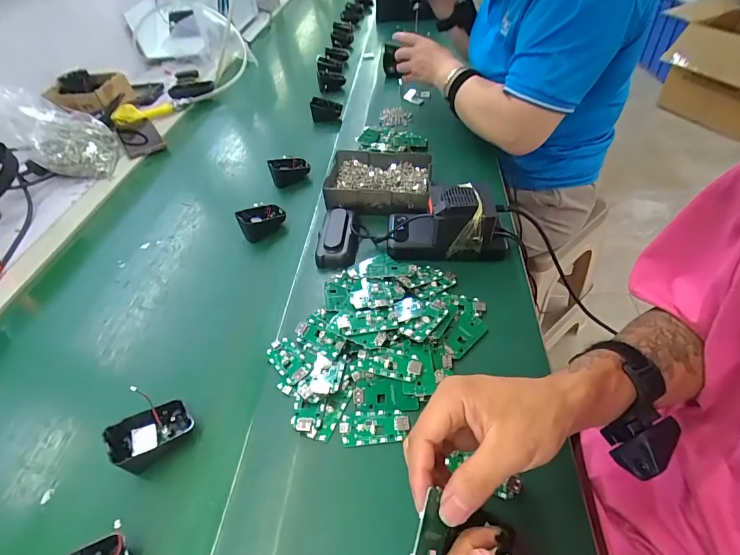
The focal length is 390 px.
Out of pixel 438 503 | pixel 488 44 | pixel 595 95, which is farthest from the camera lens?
pixel 488 44

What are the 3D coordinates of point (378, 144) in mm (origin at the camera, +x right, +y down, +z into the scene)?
(17, -248, 724)

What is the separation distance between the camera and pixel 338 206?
1.913ft

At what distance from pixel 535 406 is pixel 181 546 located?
306 millimetres

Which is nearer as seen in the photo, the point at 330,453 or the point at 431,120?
the point at 330,453

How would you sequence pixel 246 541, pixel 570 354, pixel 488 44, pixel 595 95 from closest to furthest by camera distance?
pixel 246 541
pixel 595 95
pixel 488 44
pixel 570 354

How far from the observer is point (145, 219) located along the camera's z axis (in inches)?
37.12

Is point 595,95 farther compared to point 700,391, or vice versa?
point 595,95

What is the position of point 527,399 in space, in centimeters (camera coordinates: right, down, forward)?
(10.4, 8.0, 25.5)

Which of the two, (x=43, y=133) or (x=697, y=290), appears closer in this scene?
(x=697, y=290)

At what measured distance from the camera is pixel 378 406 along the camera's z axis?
0.38m

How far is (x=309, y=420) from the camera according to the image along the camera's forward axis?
1.212 ft

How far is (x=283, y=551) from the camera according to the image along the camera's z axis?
302 millimetres

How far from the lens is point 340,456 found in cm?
35.1

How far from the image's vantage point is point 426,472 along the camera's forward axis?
24.1 centimetres

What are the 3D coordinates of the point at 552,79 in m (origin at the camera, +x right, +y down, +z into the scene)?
(0.267, -0.289, 0.565)

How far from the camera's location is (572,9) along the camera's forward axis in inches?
21.00

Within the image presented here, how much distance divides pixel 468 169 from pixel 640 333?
0.43 meters

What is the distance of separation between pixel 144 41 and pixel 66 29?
228 millimetres

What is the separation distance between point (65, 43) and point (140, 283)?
3.864 feet

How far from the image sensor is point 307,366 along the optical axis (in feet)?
1.33

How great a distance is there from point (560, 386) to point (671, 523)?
219 mm

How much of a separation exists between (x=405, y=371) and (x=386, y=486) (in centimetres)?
10.3
